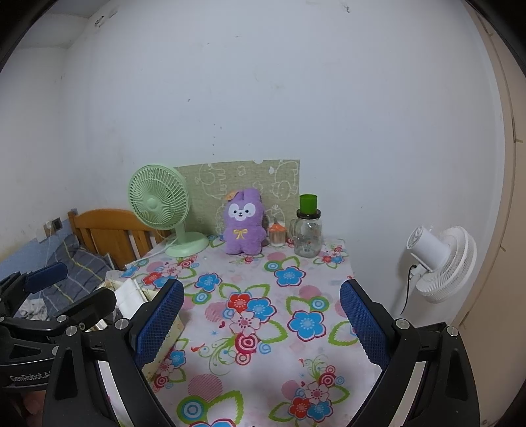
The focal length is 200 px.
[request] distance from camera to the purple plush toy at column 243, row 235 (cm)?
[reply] 63.5 cm
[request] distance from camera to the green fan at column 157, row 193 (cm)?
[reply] 53.0 cm
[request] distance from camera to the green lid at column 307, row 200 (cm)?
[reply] 55.7 cm
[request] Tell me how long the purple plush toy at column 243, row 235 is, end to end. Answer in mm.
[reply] 220 mm
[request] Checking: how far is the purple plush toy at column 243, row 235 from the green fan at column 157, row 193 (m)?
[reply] 0.293 m
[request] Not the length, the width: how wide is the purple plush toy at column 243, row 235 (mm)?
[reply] 122 mm
